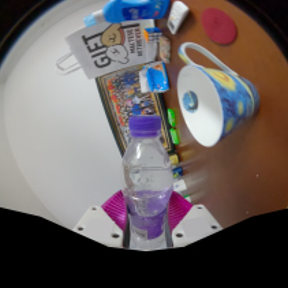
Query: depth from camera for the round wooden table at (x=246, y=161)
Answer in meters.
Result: I'd estimate 0.161 m.
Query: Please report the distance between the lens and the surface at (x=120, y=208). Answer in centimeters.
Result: Somewhere near 9.5 cm.
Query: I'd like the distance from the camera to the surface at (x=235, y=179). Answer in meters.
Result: Maybe 0.205 m.
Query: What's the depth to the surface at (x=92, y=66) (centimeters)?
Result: It's roughly 41.0 cm from the lens.
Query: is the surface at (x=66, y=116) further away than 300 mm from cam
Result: yes
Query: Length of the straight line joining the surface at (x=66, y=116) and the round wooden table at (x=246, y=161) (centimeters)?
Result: 94.6 cm or so.
